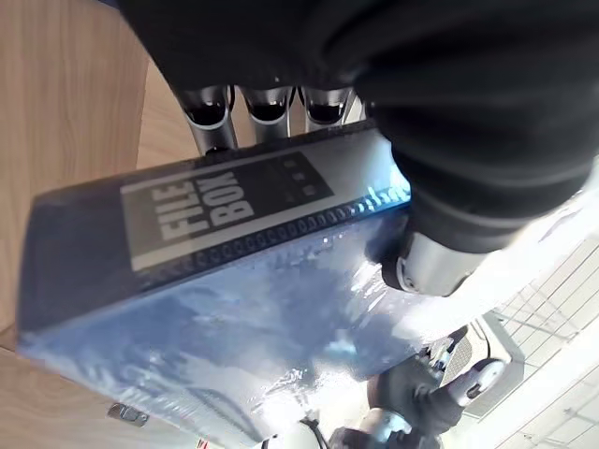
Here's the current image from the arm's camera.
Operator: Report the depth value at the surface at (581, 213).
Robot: The range from the camera to the surface at (581, 213) is 14.0 centimeters.
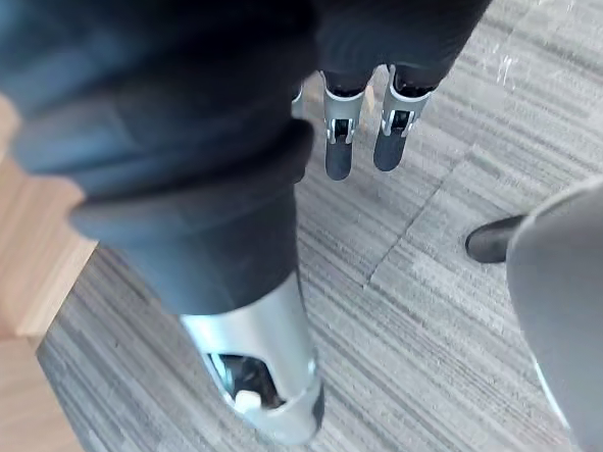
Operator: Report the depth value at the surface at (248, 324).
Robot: The range from the camera to the surface at (248, 324) is 6.8 centimeters.
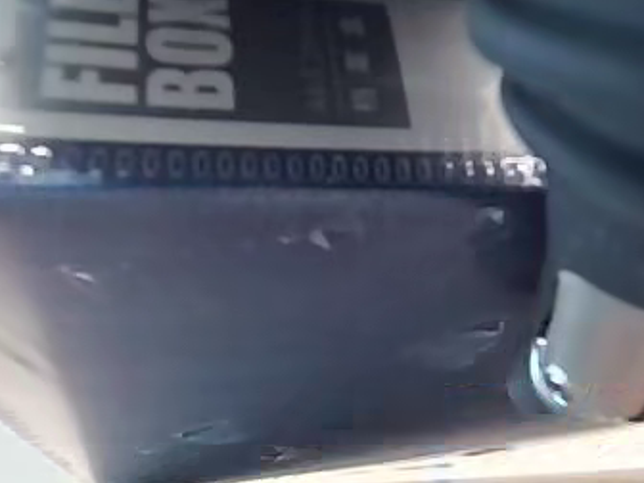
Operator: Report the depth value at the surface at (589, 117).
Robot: The range from the camera to the surface at (589, 117) is 6.4 centimeters.
